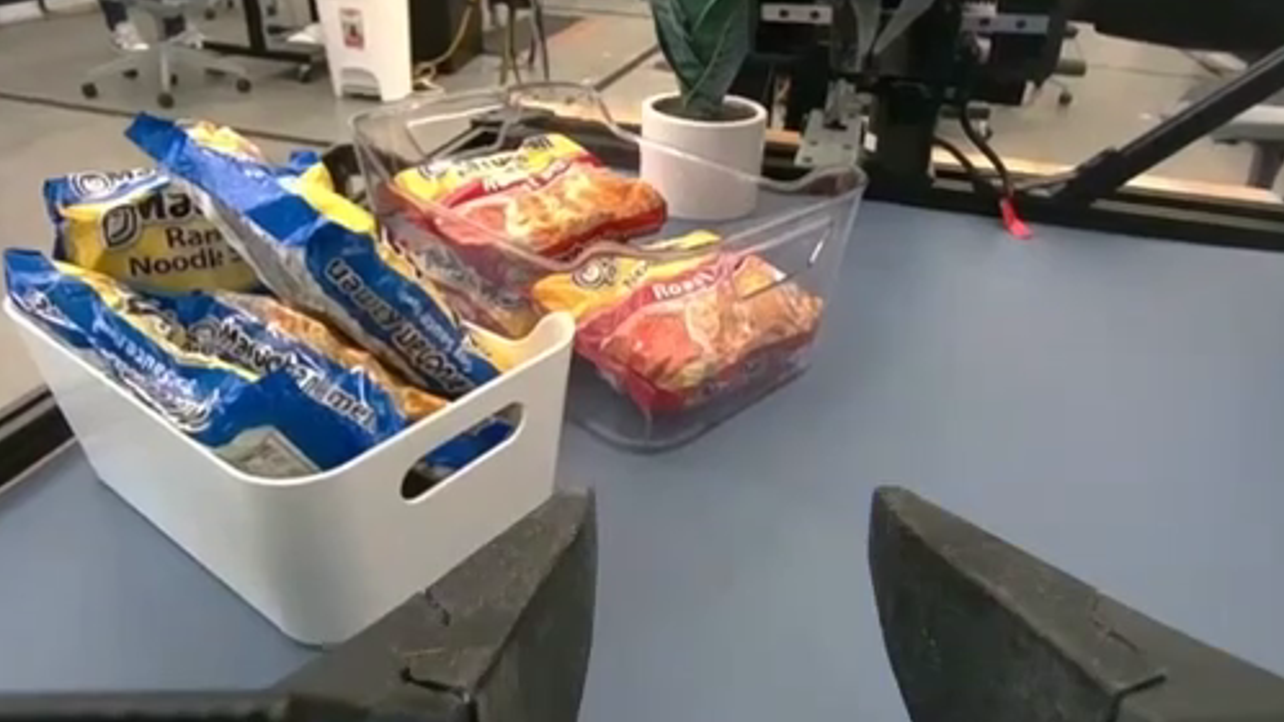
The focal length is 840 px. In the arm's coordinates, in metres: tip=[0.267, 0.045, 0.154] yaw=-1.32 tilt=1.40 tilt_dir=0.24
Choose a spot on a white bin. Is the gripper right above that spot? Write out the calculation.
White bin: pixel (357, 511)
Where the gripper would land: below the image
Offset right in the image ≈ -0.097 m
Offset up in the image ≈ 0.113 m
Image right, in the arm's axes = (cos(yaw), sin(yaw)) = (cos(-1.32), sin(-1.32)) = (0.248, -0.969)
Image up, in the arm's axes = (-sin(yaw), cos(yaw)) = (0.969, 0.248)
Move = offset right · image right + offset up · image up = -0.097 · (0.248, -0.969) + 0.113 · (0.969, 0.248) = (0.085, 0.122) m
Goal = tip + move = (0.267, 0.045) + (0.085, 0.122) = (0.352, 0.167) m
Length of the move = √(0.085² + 0.122²) = 0.149 m
Lined up (within 0.02 m)? 0.149 ≥ 0.02, so no
